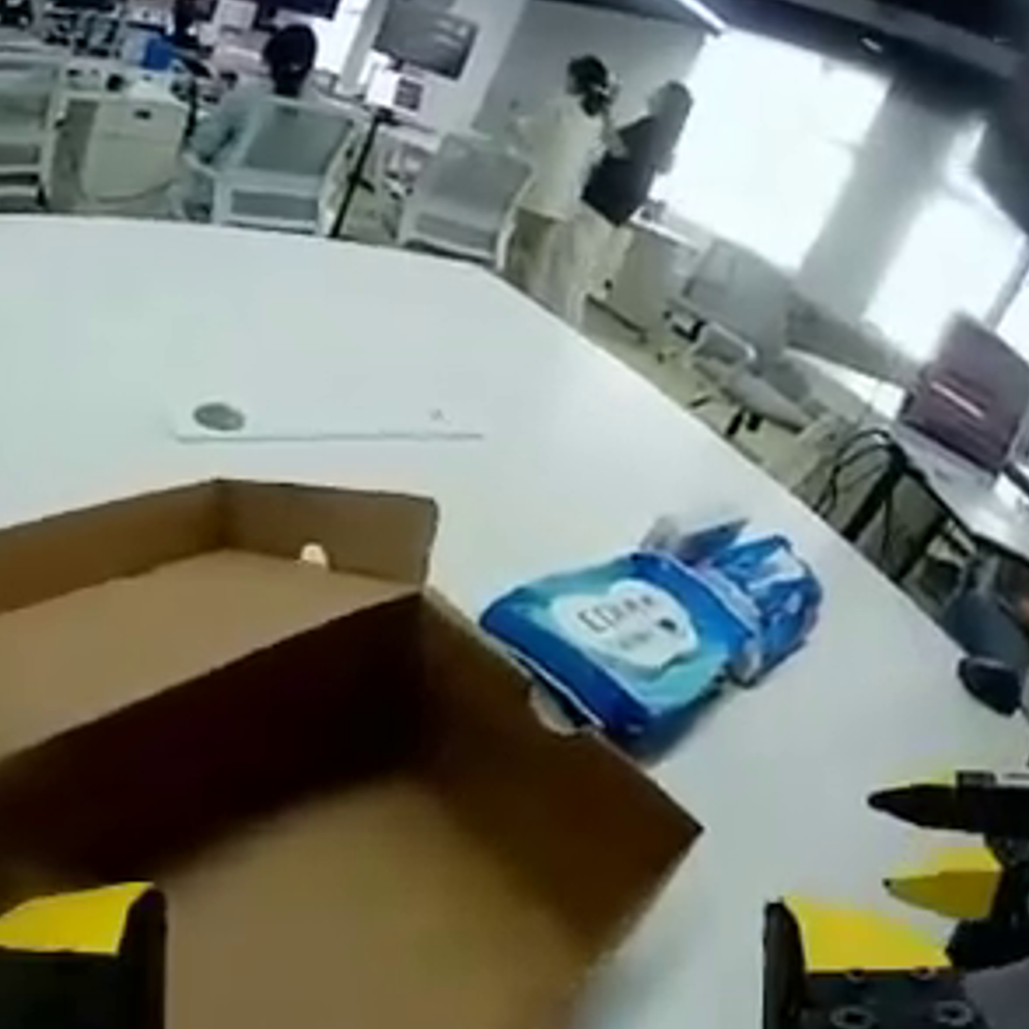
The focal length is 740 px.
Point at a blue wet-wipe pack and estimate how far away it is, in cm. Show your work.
Pixel: (631, 638)
Opposite edges: (566, 575), (708, 699)
Size in pixels = sqrt((708 - 566)**2 + (699 - 575)**2) = 189 px
Actual size ~ 11.6 cm
Distance = focal length * actual size / size in pixels = 740 * 11.6 / 189 = 45.4 cm
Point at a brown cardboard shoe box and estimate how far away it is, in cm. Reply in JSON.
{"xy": [204, 691], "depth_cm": 23.5}
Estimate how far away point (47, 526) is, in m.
0.314
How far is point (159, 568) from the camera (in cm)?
35.9
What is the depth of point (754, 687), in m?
0.506
